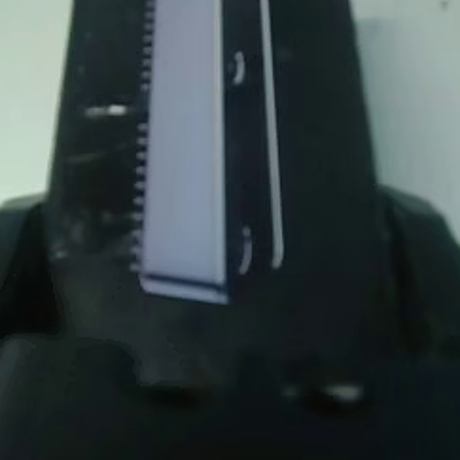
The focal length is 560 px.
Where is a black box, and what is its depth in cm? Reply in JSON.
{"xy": [218, 230], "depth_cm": 9.2}
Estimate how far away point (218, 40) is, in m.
0.109
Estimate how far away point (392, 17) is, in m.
0.170
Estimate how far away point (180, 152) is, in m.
0.099
